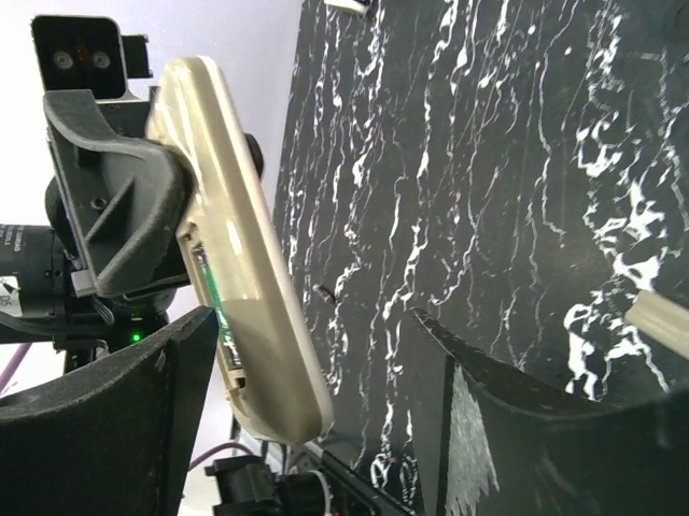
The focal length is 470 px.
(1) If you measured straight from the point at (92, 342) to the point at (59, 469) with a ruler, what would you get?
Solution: 26.1 centimetres or so.
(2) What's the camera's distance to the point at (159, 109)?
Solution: 15.5 centimetres or so.
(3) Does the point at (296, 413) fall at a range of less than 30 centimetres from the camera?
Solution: yes
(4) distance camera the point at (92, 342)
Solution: The depth is 29.1 centimetres.
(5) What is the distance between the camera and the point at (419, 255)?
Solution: It's 48.4 centimetres away.
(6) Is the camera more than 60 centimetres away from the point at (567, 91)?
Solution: no
